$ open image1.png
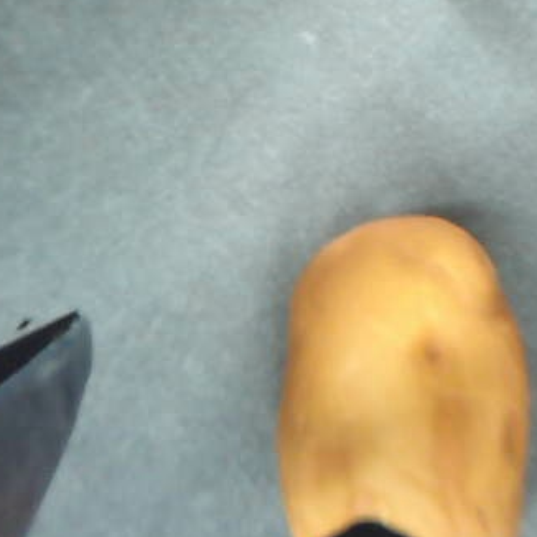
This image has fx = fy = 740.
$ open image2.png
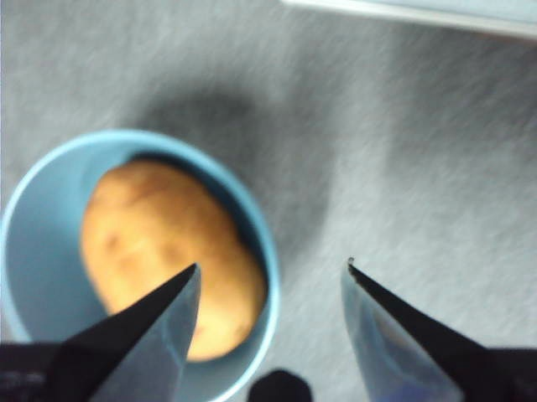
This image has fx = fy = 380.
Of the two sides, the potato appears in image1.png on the right.
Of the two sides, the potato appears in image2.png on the left.
